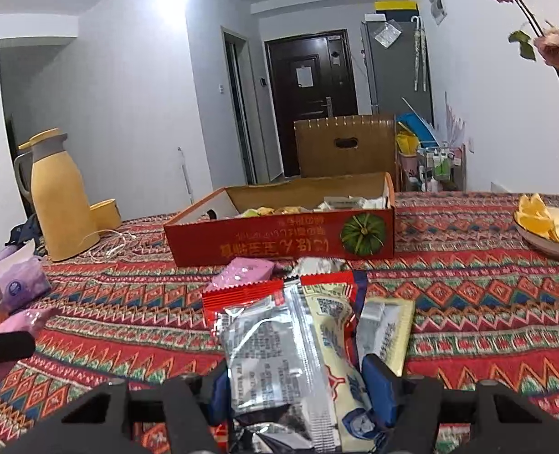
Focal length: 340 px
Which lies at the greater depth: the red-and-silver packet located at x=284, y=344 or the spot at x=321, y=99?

The spot at x=321, y=99.

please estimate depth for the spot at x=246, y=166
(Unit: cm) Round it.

394 centimeters.

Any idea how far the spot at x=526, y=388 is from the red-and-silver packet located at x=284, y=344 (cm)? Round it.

20 centimeters.

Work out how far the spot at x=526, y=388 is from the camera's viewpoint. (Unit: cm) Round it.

18 centimeters.

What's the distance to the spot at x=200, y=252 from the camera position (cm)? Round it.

48 centimeters.

